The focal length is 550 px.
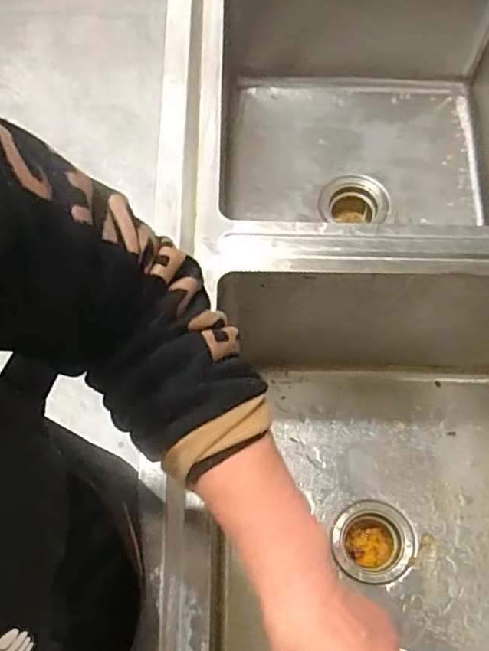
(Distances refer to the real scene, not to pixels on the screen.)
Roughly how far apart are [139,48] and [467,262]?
150.1 centimetres

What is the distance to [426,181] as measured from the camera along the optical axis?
974 mm

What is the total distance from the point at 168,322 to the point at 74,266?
0.204ft

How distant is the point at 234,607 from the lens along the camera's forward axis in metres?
0.643

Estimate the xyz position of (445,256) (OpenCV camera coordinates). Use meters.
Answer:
(0.208, -0.058, 0.594)

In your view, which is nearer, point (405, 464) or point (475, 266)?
point (475, 266)

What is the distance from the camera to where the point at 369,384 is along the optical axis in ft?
2.567

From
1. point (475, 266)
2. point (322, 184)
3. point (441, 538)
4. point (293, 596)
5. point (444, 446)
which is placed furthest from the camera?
point (322, 184)

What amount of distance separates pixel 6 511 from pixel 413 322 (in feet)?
1.915

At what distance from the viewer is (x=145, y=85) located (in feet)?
5.936

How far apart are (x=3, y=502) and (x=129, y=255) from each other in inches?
6.05

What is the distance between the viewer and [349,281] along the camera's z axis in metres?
0.607

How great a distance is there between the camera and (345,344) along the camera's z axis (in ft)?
2.431

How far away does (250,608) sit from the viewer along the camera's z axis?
0.641 m

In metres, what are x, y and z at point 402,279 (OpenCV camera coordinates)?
(0.169, -0.036, 0.606)

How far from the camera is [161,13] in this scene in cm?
187.1

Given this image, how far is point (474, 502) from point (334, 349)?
0.287 metres

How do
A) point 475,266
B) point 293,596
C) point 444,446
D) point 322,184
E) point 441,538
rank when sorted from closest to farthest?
point 293,596
point 475,266
point 441,538
point 444,446
point 322,184

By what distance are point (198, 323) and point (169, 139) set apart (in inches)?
20.36

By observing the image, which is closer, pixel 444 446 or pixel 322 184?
pixel 444 446

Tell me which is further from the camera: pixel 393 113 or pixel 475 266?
pixel 393 113

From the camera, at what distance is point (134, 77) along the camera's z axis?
182.4 centimetres

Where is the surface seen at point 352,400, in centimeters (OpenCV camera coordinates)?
(15.6, 11.8, 77.6)
